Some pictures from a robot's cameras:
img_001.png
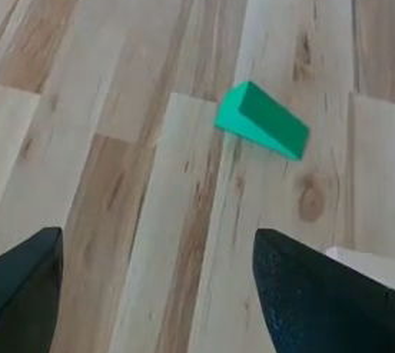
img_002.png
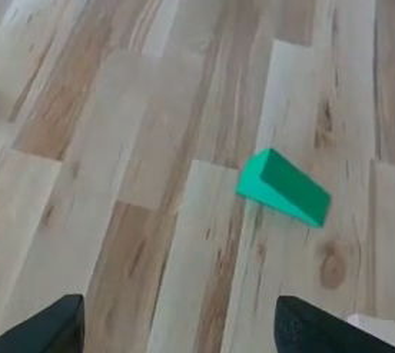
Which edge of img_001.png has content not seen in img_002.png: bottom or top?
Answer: Bottom.
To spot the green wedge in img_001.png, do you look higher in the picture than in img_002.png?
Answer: Yes.
